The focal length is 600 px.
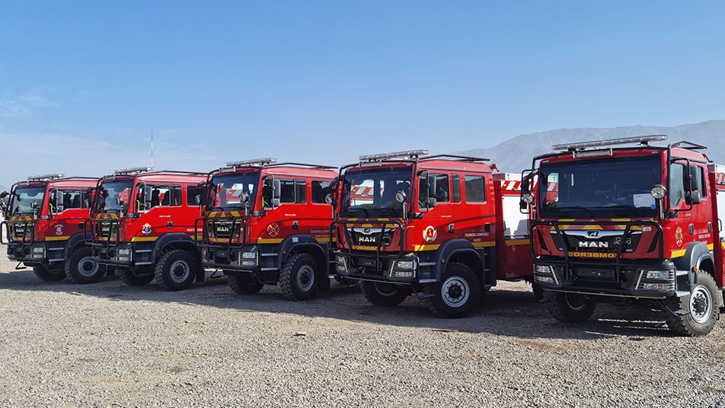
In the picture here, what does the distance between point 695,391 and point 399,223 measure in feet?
15.8

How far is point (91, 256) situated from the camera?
15.5m

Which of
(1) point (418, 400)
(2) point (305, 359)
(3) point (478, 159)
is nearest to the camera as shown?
(1) point (418, 400)

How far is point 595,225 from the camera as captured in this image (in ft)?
26.2

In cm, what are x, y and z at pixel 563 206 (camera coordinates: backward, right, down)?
(-839, 282, 4)

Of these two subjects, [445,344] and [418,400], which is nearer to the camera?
[418,400]

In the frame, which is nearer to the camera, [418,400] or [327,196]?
[418,400]

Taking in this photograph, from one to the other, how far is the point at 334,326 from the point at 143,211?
6917mm

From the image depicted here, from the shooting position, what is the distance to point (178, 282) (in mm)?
13852

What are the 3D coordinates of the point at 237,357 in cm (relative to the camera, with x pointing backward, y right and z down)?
(-719, -150, 185)

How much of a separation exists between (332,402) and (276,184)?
7.01 m

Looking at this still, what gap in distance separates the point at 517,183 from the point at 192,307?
6.52 meters

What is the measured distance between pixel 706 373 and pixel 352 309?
608 cm

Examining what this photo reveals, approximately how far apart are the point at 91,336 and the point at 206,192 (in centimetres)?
482

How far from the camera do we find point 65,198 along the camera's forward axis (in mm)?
15922

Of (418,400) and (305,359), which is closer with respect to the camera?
(418,400)

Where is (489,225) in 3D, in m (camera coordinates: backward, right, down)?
(-10.55, 2.24, 0.38)

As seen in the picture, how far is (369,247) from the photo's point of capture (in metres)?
9.96

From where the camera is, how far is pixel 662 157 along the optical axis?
25.3ft

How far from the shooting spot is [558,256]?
8445 mm

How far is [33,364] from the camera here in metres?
7.02

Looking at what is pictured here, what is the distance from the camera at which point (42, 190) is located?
619 inches

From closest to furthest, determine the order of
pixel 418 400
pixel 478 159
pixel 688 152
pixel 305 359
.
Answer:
pixel 418 400 < pixel 305 359 < pixel 688 152 < pixel 478 159
